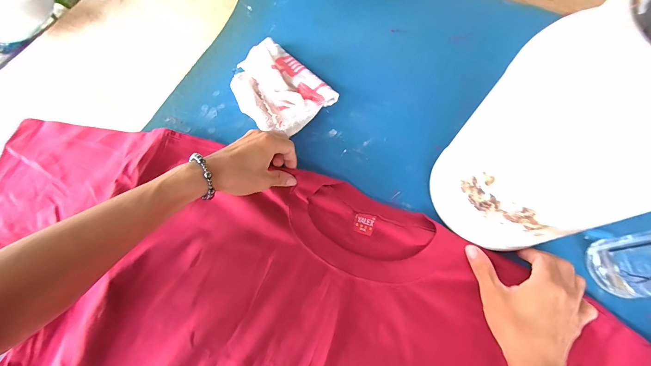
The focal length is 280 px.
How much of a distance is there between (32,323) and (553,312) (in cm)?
46.3

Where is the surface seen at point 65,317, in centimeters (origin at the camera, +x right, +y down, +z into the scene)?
(-29.3, 15.1, 31.8)

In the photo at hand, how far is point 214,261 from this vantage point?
1.137 feet

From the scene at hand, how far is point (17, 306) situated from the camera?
0.741ft

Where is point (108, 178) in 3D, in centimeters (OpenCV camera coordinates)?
(-29.4, -0.6, 38.2)

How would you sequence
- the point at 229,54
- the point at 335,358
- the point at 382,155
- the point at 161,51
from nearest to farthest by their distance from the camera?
1. the point at 335,358
2. the point at 382,155
3. the point at 229,54
4. the point at 161,51

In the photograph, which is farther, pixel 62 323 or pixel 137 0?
pixel 137 0

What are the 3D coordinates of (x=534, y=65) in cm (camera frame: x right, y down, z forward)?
(16.8, -9.5, 22.7)

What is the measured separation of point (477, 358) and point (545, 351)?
0.070m

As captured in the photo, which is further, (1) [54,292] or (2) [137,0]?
(2) [137,0]

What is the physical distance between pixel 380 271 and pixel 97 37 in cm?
64.5

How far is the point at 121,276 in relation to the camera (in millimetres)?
327

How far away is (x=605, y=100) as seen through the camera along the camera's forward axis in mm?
214

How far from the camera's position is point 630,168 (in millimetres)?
212

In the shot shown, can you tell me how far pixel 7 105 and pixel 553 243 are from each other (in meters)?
0.898

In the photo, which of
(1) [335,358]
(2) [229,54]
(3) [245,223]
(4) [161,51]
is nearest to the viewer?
(1) [335,358]

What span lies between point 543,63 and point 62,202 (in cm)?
55.8

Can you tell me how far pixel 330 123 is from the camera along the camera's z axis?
427 mm

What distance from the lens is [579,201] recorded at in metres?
0.239

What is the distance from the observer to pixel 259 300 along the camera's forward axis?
1.076ft

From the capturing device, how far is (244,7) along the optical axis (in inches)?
19.85

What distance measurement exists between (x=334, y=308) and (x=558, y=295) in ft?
0.731
